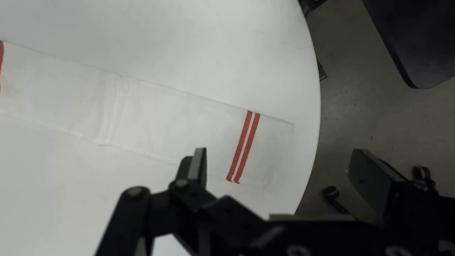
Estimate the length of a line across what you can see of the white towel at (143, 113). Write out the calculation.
Physical size ≈ 13.9 cm
Edges: (133, 151), (152, 83)
Size in pixels = √((152 − 133)² + (151 − 83)²) = 71 px
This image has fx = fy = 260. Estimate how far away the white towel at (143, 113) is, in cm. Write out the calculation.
Distance from the camera = focal length × physical size / size in pixels = 260 × 13.9 / 71 = 50.9 cm
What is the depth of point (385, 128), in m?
1.247
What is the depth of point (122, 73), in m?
0.493
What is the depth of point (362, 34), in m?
1.216
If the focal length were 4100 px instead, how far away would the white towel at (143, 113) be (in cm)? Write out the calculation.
Distance from the camera = focal length × physical size / size in pixels = 4100 × 13.9 / 71 = 802.7 cm
